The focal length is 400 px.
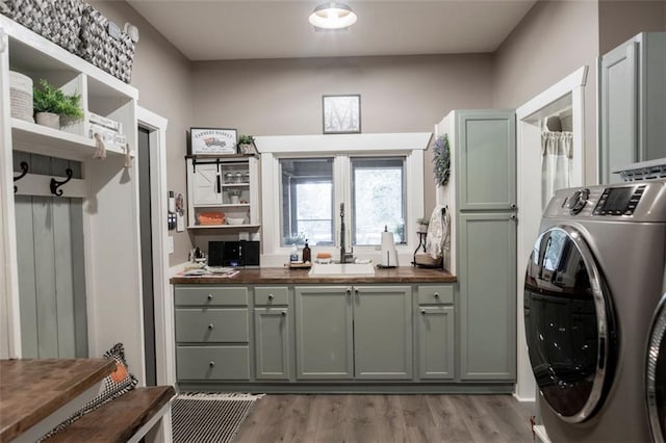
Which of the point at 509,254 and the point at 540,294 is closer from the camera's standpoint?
the point at 540,294

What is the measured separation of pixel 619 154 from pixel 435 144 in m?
1.63

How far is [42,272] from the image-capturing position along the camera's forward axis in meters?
1.72

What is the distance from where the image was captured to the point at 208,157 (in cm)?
346

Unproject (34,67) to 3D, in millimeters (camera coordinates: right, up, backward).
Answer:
(-1174, 609, -1584)

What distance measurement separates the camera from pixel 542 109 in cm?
250

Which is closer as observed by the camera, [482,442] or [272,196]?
[482,442]

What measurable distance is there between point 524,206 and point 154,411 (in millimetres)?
2581

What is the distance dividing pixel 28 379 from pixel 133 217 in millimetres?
1070

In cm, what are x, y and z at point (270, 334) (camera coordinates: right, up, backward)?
(-47, -85, -302)

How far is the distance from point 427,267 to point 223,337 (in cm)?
169

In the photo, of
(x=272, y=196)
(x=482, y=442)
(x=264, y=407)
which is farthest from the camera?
(x=272, y=196)

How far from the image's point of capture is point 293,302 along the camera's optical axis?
3.00 meters

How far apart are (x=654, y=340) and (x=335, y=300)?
215 centimetres

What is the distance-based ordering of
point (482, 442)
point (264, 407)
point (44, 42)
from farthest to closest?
point (264, 407) → point (482, 442) → point (44, 42)

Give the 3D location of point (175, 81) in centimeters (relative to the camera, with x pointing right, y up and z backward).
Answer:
(-127, 113, -324)

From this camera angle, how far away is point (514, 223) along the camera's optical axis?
9.51 ft

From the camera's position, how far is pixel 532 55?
2688 millimetres

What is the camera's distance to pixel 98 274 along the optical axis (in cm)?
200

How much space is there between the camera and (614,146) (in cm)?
168

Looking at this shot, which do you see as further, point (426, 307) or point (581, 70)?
point (426, 307)

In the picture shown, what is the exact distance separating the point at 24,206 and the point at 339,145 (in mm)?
2424

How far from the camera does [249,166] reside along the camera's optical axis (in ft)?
11.5
